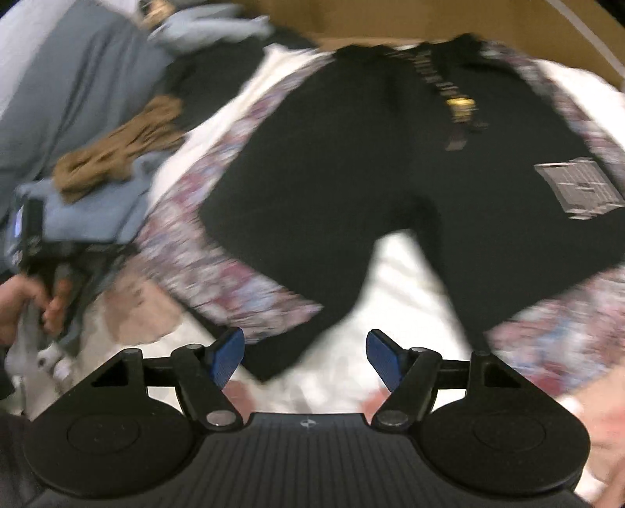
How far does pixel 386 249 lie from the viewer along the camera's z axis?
0.806ft

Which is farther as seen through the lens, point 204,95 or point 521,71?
point 204,95

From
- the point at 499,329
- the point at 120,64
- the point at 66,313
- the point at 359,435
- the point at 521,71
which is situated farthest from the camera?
the point at 120,64

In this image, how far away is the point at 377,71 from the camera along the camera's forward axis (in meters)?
0.357

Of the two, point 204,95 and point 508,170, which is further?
point 204,95

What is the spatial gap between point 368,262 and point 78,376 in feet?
1.453

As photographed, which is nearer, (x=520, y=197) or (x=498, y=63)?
(x=520, y=197)

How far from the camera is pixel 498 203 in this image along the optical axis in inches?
8.67

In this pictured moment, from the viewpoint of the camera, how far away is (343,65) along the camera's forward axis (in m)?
0.387

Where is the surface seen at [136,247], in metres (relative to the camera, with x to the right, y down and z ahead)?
(-0.259, -0.028, 0.375)

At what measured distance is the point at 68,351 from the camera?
1.023 feet

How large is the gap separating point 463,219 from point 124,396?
25.7 cm

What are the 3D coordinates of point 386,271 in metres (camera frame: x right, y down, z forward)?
(0.064, 0.004, 0.242)

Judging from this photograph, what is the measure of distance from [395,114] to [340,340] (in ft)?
0.881

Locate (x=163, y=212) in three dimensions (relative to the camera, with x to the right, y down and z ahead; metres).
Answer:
(-0.215, -0.079, 0.378)

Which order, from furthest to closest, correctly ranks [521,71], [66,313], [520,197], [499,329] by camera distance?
[66,313] → [521,71] → [520,197] → [499,329]

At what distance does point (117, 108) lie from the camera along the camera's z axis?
46.9 cm

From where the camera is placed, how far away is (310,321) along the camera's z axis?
9.63 inches

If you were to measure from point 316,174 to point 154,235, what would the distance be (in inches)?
9.51

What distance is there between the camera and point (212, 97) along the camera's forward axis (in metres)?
0.470

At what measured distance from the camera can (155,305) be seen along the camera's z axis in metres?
0.320

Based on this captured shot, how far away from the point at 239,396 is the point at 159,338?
5.16 inches

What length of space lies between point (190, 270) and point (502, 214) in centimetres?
33.1
